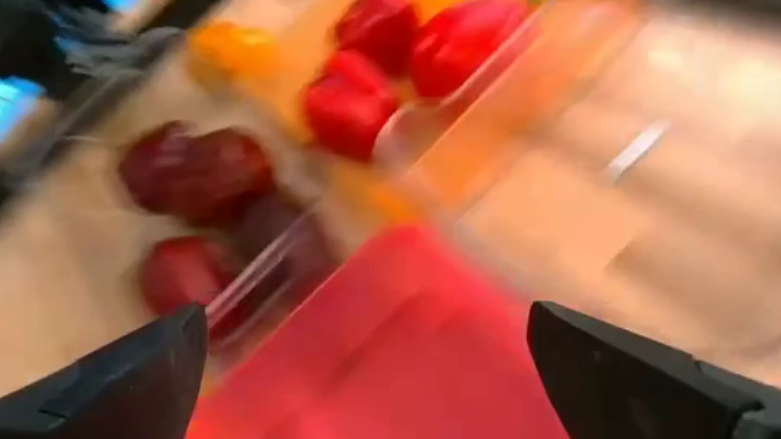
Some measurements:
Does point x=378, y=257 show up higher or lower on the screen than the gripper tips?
higher
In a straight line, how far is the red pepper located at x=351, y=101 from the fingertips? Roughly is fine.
approximately 24 cm
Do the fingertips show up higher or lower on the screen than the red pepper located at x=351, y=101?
lower
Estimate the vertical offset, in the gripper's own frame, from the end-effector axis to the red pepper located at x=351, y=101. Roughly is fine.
up: 3 cm
